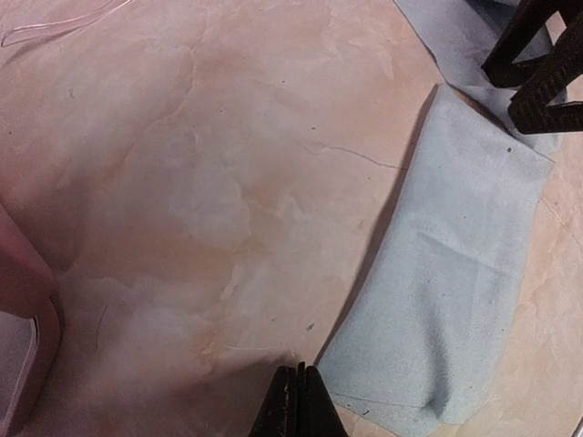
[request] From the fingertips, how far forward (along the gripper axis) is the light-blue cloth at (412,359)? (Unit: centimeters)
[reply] 0.6 centimeters
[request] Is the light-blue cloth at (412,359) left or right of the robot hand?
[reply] right
